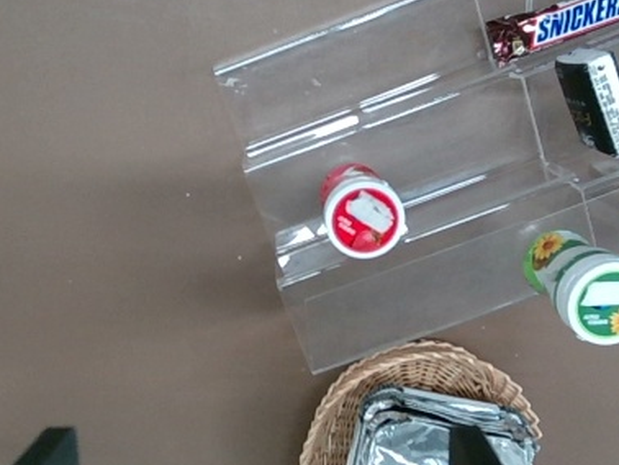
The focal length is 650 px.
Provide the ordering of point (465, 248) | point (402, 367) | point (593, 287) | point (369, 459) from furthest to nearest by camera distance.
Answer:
point (402, 367) → point (369, 459) → point (465, 248) → point (593, 287)

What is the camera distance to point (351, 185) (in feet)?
1.330

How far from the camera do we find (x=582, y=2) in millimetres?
473

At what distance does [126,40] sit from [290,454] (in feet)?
1.370

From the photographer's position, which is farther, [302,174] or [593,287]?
[302,174]

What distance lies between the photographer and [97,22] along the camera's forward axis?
20.92 inches

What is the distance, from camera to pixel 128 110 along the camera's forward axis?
1.817 ft

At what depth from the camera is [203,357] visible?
619 millimetres

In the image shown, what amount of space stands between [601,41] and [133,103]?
389 mm

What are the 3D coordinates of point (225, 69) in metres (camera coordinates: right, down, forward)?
(-0.071, -0.138, 0.543)

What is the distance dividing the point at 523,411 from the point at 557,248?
0.230m

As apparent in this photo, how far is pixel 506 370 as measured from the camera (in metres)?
0.631

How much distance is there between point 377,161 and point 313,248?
9.4cm

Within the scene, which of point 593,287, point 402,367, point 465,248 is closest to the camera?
point 593,287

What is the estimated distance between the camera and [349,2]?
530mm

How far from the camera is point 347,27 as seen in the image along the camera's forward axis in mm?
534

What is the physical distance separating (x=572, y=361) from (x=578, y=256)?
0.912 ft

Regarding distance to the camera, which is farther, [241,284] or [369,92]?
[241,284]

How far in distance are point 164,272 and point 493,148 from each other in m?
0.316

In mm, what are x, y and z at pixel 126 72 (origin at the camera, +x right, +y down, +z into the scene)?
(-154, -135, 544)

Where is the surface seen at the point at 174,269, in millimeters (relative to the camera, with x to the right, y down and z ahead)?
(-123, 33, 595)

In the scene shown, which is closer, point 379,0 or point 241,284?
point 379,0

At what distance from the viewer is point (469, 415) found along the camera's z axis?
58.0 cm
